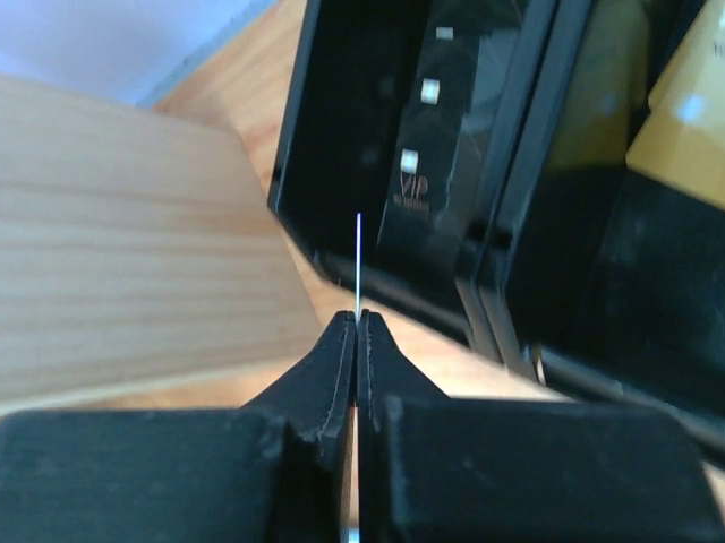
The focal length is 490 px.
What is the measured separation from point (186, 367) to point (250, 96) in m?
0.234

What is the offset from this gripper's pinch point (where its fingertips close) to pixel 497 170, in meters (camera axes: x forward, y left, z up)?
(0.008, -0.052, 0.050)

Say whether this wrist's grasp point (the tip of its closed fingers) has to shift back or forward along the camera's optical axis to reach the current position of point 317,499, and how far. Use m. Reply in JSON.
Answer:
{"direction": "back", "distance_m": 0.094}

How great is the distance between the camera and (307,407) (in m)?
0.079

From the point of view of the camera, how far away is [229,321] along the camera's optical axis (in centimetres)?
28.1

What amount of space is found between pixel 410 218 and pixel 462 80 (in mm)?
76

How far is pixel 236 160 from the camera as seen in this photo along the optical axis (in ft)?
1.216

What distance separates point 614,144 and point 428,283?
113 mm

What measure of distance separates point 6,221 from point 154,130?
12.8cm

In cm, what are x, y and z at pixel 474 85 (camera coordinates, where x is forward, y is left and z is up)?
(24.5, -5.6, 9.4)

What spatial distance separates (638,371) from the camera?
0.171 meters

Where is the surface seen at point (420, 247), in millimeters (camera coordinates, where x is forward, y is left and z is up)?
(267, -32, 13)

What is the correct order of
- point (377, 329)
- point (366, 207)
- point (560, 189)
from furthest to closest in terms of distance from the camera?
point (366, 207), point (560, 189), point (377, 329)

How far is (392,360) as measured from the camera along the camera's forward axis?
104mm

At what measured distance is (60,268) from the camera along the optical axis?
0.232 meters

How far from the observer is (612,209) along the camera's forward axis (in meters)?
0.204

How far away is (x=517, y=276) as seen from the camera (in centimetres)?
15.7

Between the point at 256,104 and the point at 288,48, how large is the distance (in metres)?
0.051

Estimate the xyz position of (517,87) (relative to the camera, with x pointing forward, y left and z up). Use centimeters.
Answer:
(15.3, -4.9, 5.8)

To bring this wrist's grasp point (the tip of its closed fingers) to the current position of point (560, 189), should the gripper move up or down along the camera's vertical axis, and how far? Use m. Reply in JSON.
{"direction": "up", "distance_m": 0.044}

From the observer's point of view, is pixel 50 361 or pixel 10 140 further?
pixel 10 140

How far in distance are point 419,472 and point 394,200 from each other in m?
0.253

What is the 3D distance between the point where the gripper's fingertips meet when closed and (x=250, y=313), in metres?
0.158

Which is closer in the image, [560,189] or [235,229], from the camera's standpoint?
[560,189]

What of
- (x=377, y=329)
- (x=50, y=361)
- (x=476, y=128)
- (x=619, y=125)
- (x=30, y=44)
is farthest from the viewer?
(x=30, y=44)

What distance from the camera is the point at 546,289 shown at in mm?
178

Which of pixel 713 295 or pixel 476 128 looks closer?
pixel 713 295
